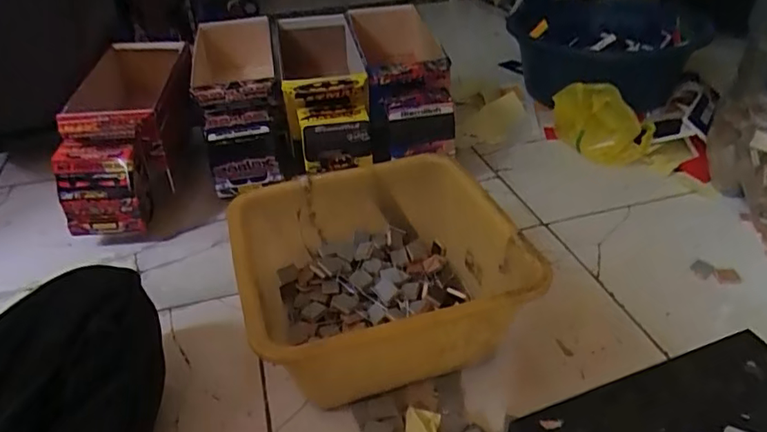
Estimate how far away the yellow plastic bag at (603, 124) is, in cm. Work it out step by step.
Opposite edges: (554, 127), (655, 127)
Actual size ≈ 16.0 cm
Size in pixels = 655 - 554 = 101 px
Focal length ≈ 550 px
Distance = focal length * actual size / size in pixels = 550 * 16.0 / 101 = 87.1 cm
